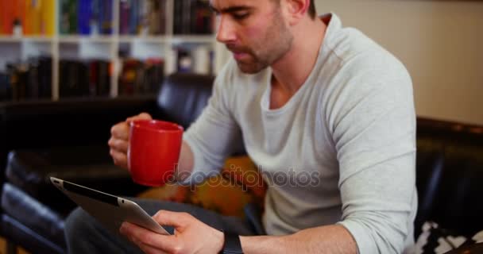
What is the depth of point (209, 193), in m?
1.64
